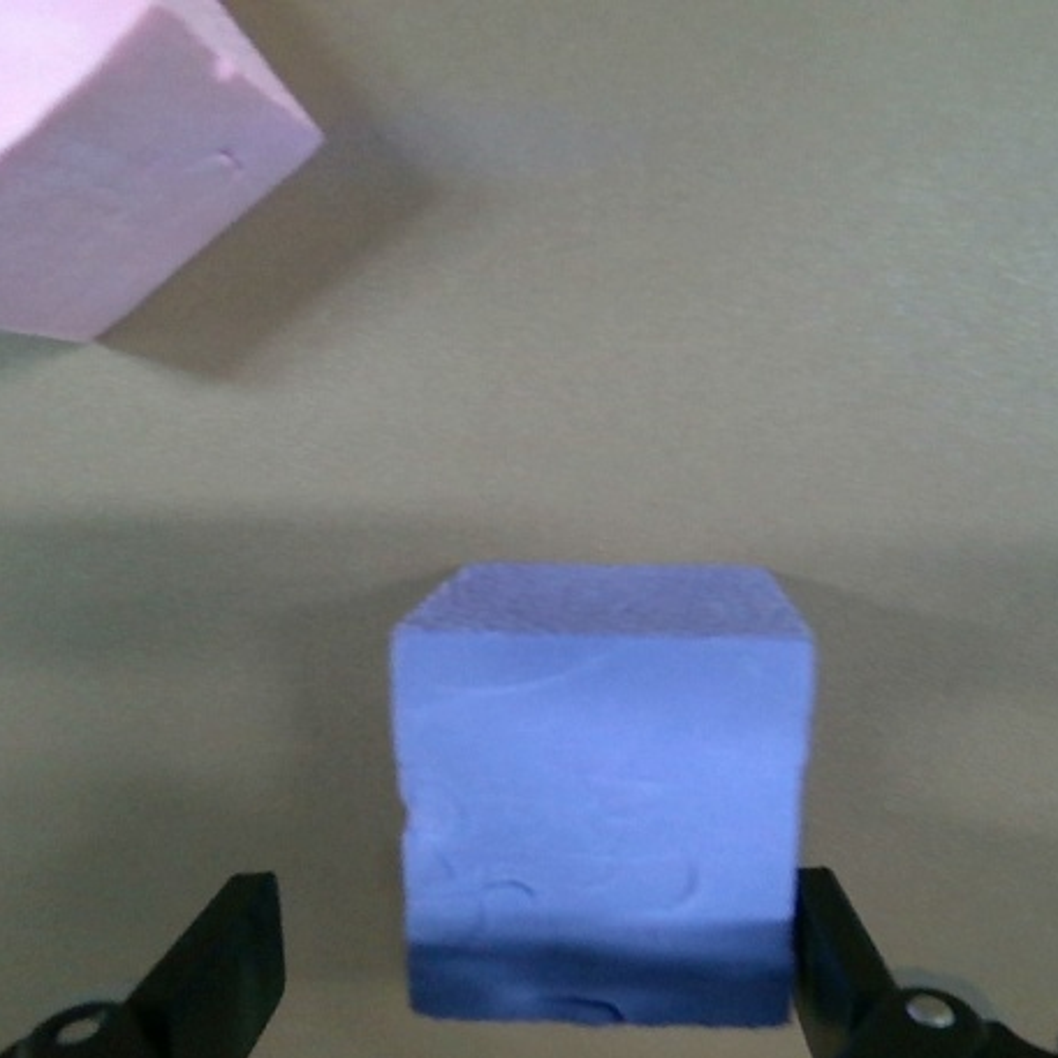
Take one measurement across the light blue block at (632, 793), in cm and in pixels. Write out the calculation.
True size: about 5.5 cm
Endpoints: (404, 791), (800, 796)
Size in the image = sqrt((800 - 404)^2 + (796 - 791)^2) = 396 px
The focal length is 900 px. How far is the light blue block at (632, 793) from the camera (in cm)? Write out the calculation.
Depth = focal length * true size / size in the image = 900 * 5.5 / 396 = 12.5 cm
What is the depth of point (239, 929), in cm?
13.2
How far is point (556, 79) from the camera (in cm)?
16.7
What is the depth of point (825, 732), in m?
0.180
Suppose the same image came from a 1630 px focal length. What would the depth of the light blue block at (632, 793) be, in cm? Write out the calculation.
Depth = focal length * true size / size in the image = 1630 * 5.5 / 396 = 22.6 cm
